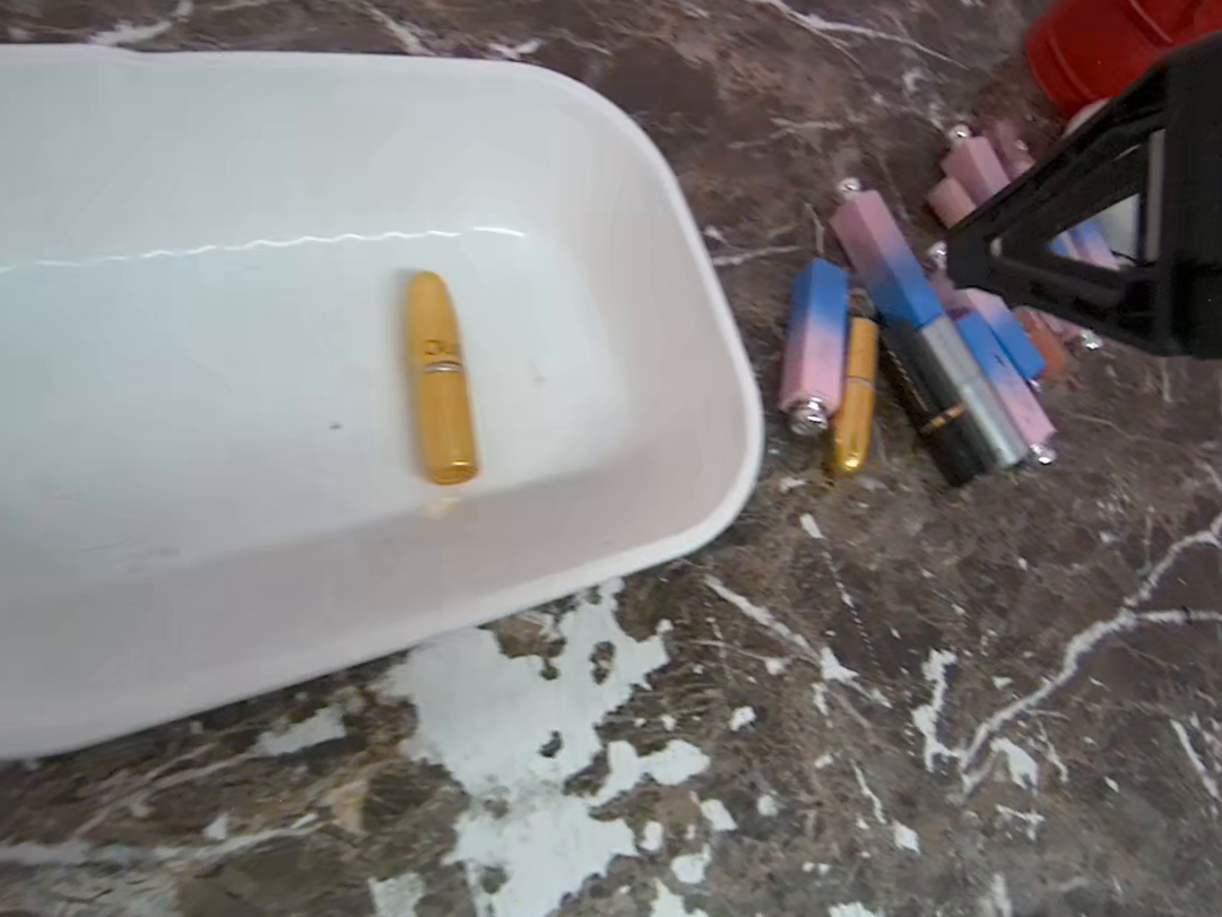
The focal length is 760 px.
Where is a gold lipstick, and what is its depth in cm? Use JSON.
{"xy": [441, 379], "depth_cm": 25.8}
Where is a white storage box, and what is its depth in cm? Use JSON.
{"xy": [718, 345], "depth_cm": 25.7}
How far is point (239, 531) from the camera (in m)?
0.233
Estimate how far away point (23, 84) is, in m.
0.193
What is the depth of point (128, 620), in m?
0.215
